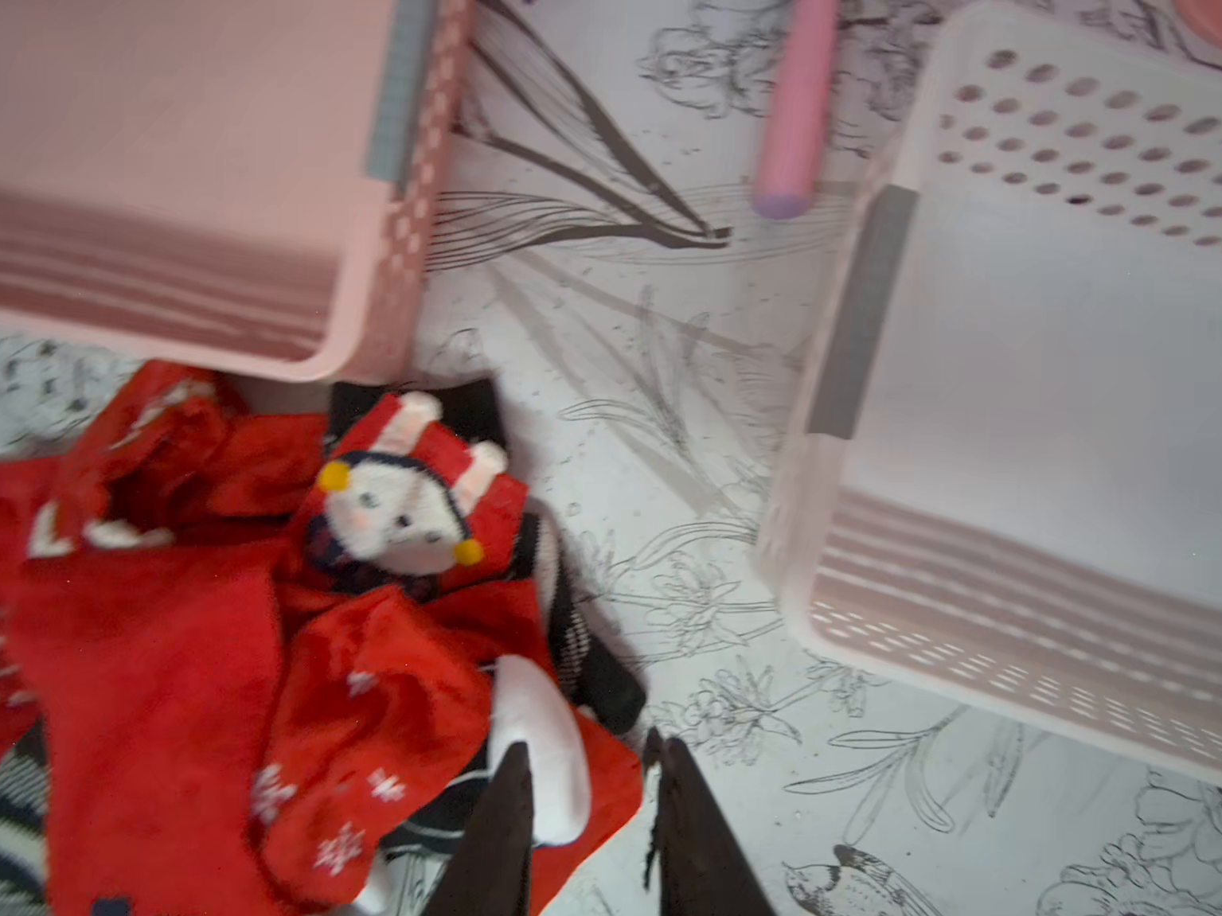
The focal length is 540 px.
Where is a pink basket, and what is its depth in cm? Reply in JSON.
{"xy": [107, 181], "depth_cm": 25.4}
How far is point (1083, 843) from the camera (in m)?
0.26
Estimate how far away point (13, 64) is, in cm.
25.5
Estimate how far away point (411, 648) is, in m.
0.20
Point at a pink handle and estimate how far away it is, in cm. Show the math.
Location: (796, 111)
Edges: (770, 102), (826, 113)
Size in the image = √((826 - 770)² + (113 - 102)²) = 57 px
Physical size ≈ 2.5 cm
Depth = focal length · physical size / size in the image = 540 · 2.5 / 57 = 23.7 cm
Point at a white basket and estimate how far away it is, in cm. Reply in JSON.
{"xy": [1067, 528], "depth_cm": 25.2}
